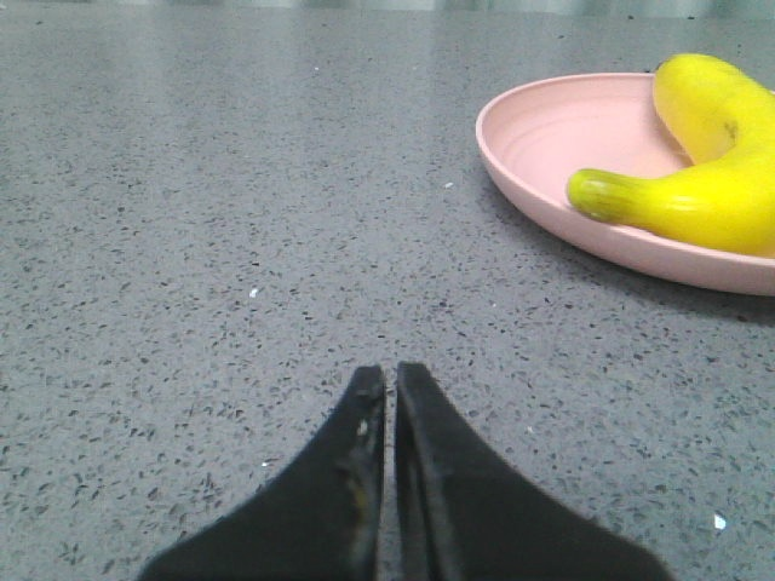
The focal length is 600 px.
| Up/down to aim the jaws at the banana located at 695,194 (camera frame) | up |
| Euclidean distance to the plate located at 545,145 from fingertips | 23.3 cm |
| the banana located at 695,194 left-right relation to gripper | right |
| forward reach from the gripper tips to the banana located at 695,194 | 9.8 cm |
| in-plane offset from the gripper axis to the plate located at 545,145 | right: 8.5 cm, then up: 2.1 cm |
